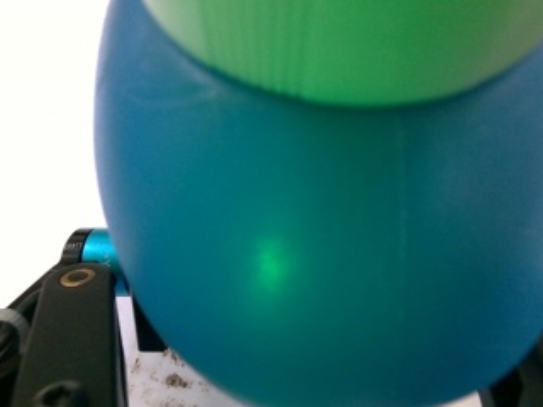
Find the depth of the surface at (33, 133). Measure in millimetres.
226 mm
The surface at (51, 285) and the surface at (34, 126): which of them is farther from the lens?
the surface at (34, 126)
Now determine: the surface at (34, 190) or the surface at (9, 77), which is farther from the camera?
the surface at (9, 77)
Which is the closer of the two, the surface at (97, 219) or the surface at (34, 22)?
the surface at (97, 219)
